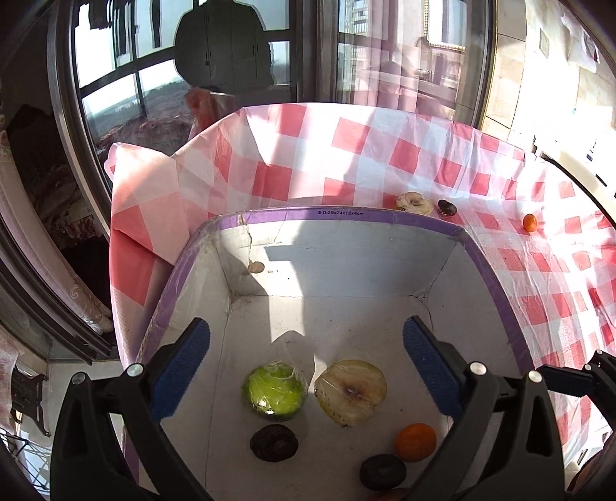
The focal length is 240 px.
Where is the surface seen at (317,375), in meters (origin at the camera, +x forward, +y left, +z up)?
(0.215, -0.010, -0.122)

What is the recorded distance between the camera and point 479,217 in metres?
0.403

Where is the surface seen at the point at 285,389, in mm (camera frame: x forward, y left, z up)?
(179, 18, -116)

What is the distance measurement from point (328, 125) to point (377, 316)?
0.300 m

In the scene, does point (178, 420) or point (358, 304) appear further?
point (358, 304)

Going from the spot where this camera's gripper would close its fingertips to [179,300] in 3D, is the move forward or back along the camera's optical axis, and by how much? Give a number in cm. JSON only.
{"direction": "forward", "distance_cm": 2.5}

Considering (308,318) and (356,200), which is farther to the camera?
(356,200)

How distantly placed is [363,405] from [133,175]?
0.842ft

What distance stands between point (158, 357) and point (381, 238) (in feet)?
0.668

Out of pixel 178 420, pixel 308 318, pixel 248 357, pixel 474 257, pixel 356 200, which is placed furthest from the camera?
pixel 356 200

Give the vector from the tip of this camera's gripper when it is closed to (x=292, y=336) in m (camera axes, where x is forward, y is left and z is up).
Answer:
(0.114, 0.015, -0.054)

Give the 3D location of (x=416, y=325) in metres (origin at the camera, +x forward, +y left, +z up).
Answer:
(0.097, -0.050, -0.033)

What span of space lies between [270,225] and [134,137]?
1.436m

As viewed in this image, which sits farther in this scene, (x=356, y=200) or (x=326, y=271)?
(x=356, y=200)

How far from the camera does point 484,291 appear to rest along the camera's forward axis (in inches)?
6.31

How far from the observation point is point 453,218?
395 mm

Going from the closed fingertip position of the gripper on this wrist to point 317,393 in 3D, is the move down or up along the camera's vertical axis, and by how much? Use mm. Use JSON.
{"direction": "down", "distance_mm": 82}

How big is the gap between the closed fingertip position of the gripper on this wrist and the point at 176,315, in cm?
9.7

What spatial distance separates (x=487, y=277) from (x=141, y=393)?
23.2 cm

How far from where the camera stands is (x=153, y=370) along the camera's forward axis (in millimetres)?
64

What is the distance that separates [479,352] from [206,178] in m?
0.316

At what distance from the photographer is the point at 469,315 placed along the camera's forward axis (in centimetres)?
18.0

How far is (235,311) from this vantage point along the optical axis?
0.854ft

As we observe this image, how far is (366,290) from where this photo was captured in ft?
0.882

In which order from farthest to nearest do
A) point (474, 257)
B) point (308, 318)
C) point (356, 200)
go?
point (356, 200) → point (308, 318) → point (474, 257)

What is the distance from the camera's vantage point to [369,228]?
0.214 metres

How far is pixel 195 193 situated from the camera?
20.5 centimetres
